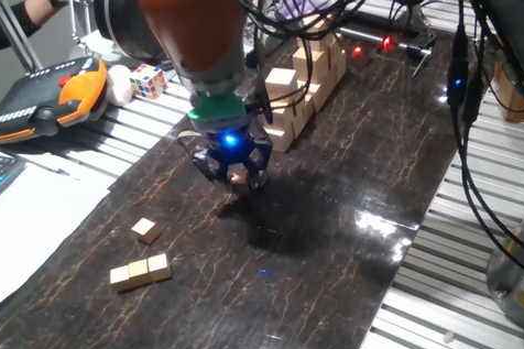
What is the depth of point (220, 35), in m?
0.659
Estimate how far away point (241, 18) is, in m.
0.676
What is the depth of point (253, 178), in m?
0.935
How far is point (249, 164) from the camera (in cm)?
89.2
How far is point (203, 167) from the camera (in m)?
0.878
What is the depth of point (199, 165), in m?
0.872
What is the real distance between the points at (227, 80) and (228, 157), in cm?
17.6
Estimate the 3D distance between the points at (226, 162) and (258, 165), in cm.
6.6
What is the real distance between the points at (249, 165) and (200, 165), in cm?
8.3
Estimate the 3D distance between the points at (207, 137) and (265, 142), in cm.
10.9
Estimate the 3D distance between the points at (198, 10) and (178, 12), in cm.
2.4
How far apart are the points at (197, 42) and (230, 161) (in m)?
0.270
